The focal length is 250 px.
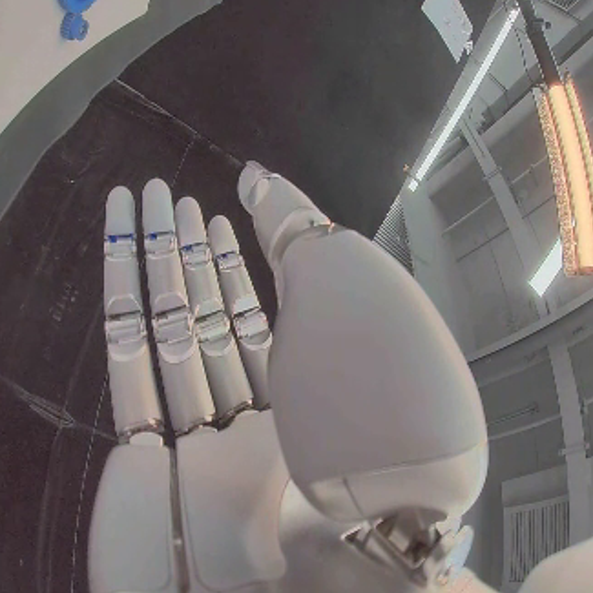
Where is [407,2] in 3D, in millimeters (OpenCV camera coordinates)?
(470, -975, 658)

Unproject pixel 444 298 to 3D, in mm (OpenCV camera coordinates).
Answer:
(1360, 41, 2031)

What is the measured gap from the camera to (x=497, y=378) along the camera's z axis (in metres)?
1.58

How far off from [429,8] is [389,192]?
75.1 centimetres

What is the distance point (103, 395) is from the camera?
0.56 m

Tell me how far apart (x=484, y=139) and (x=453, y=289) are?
60.47 inches

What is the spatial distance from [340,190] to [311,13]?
612 mm

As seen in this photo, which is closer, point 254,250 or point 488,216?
point 254,250

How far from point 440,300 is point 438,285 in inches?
4.78

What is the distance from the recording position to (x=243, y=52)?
684 millimetres

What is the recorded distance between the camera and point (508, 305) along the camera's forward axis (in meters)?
1.89

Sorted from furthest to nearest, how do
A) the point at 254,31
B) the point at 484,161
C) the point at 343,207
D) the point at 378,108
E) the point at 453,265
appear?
the point at 453,265 > the point at 484,161 > the point at 343,207 > the point at 378,108 > the point at 254,31

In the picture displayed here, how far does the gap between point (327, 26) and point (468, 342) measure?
2.48 m

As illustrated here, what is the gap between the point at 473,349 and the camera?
210.2 centimetres

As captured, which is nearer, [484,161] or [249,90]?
[249,90]

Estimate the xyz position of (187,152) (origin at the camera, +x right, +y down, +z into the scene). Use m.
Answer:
(-0.406, -0.413, 0.783)

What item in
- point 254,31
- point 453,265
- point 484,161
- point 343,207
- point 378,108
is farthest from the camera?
point 453,265

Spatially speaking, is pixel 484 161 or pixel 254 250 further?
pixel 484 161

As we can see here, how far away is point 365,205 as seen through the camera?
111.7 centimetres

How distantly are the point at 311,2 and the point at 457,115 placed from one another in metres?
1.98

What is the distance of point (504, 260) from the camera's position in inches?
78.92

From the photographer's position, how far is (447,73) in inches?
33.32

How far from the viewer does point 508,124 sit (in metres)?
1.88
